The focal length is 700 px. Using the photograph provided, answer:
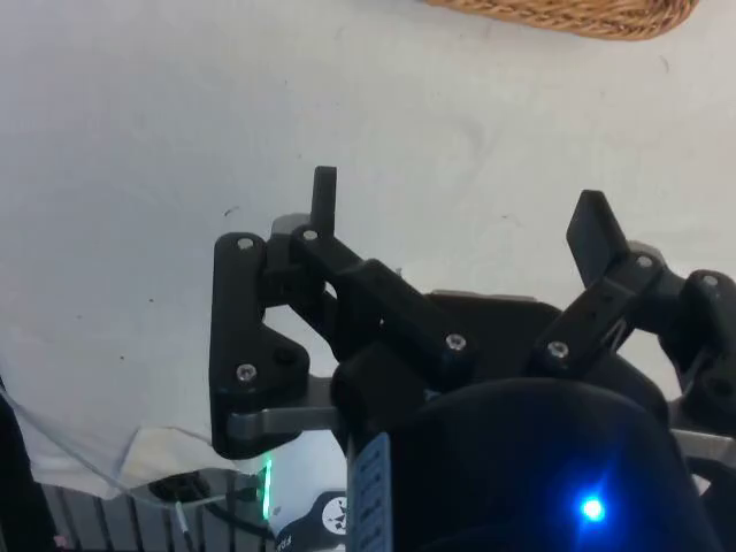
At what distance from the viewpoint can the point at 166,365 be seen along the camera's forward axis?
69.4 cm

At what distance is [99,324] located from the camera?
2.151ft

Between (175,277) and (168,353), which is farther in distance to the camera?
(168,353)

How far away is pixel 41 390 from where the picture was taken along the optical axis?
71.6 centimetres

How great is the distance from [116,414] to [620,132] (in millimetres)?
561

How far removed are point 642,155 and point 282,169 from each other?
0.915ft

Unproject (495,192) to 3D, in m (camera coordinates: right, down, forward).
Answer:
(0.101, -0.077, 0.564)

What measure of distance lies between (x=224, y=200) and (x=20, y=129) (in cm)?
15.5

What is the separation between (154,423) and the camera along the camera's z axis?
2.467 feet

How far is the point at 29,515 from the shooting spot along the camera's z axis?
0.843m

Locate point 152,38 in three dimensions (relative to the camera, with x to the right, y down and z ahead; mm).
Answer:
(-147, -169, 477)

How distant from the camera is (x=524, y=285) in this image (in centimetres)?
62.9

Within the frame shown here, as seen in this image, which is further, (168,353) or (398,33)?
(168,353)

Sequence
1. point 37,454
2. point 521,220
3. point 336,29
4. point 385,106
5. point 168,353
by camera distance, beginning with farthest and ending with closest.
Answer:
point 37,454 → point 168,353 → point 521,220 → point 385,106 → point 336,29

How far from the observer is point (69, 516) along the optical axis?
0.871 m

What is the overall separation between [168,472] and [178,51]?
49.9 centimetres

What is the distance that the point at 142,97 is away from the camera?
19.89 inches

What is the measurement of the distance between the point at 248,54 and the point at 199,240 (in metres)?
0.172

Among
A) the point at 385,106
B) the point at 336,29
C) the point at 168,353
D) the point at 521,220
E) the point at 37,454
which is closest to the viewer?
the point at 336,29

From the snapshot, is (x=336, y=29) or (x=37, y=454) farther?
(x=37, y=454)

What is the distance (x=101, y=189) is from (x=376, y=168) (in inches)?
8.58

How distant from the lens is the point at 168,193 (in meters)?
0.560

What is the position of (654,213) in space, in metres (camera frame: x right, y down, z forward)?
(0.234, -0.062, 0.579)
